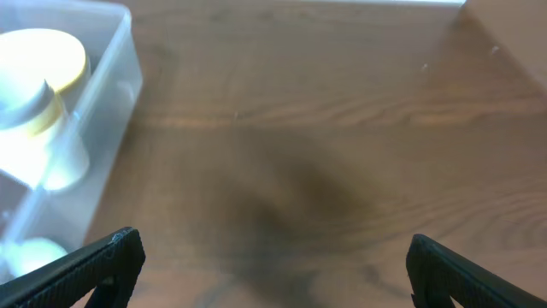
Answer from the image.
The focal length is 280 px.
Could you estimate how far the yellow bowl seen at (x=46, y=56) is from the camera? 30.3 centimeters
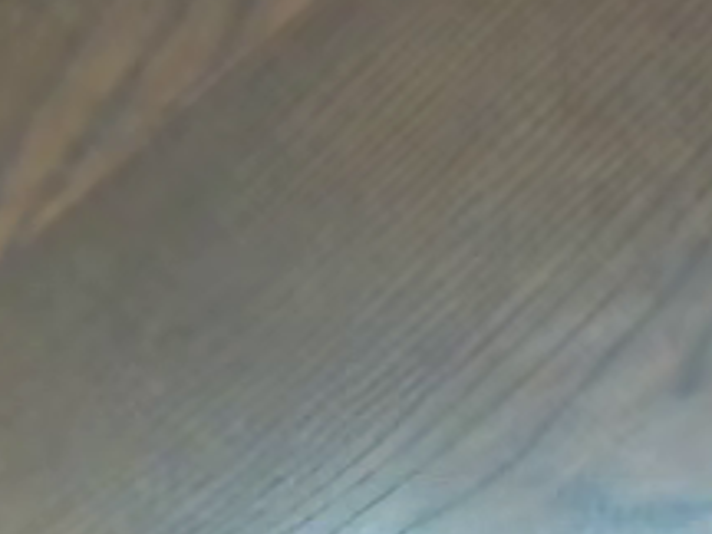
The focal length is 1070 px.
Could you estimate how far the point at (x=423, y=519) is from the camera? 37.7 centimeters
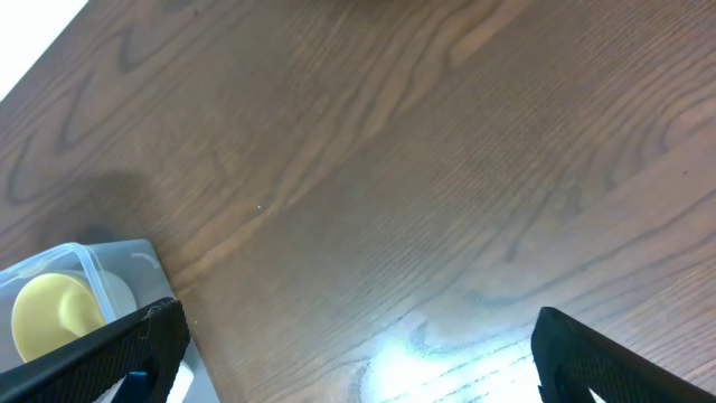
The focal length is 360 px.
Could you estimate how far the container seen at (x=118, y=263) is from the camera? 37.2 centimeters
